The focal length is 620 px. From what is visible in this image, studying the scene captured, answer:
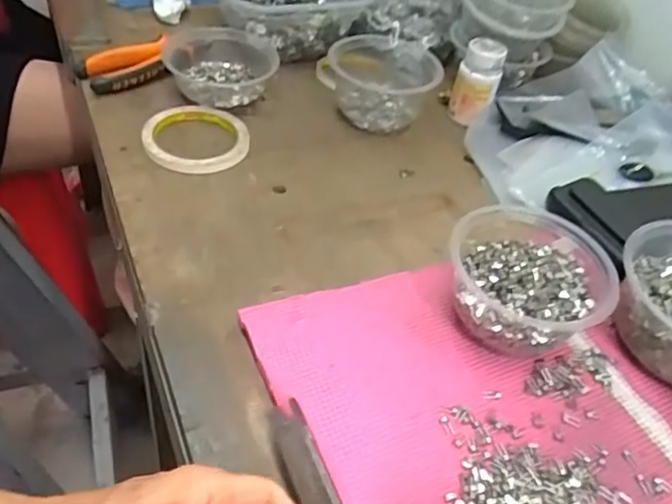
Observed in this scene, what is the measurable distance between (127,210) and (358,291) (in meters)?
0.203

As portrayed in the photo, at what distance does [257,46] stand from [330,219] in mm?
275

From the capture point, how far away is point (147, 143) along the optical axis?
0.572m

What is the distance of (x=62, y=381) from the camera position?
3.360 ft

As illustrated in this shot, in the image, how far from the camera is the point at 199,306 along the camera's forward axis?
1.502 feet

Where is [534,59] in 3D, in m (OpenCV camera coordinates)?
(0.219, -0.212, 0.688)

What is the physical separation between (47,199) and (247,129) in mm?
788

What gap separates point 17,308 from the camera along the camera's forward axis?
838 millimetres

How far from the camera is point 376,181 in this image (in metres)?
0.586

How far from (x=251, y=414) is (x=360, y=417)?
0.229 feet

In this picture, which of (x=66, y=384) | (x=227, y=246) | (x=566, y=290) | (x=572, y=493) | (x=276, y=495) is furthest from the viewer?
(x=66, y=384)

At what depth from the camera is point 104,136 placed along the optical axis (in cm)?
59.0

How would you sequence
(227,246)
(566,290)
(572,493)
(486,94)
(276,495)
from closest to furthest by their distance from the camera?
(276,495), (572,493), (566,290), (227,246), (486,94)

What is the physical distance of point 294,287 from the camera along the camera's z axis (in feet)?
1.577

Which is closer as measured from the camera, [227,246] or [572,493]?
[572,493]

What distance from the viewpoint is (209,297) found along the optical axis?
0.466 m

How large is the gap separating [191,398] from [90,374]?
0.703 m

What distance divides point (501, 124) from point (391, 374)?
357mm

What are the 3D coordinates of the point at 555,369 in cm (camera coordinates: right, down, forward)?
(15.5, 8.3, 44.0)

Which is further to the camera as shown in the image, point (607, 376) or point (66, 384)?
point (66, 384)

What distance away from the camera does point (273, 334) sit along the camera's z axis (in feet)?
1.413

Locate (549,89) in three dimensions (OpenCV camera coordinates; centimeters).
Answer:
(24.3, -18.4, 70.9)
